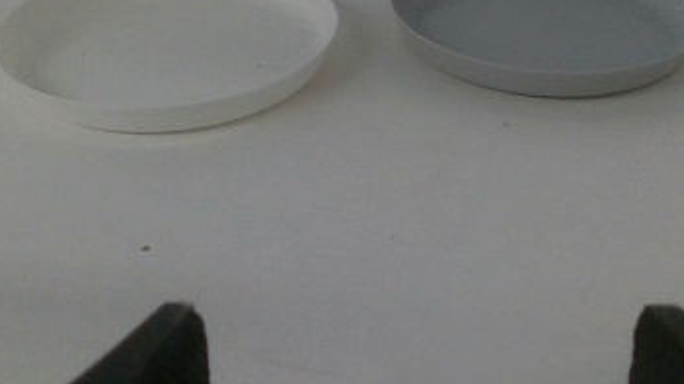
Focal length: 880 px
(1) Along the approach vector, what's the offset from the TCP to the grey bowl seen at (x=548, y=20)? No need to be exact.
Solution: 43 cm.
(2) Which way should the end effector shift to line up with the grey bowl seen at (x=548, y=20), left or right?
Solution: The answer is right.
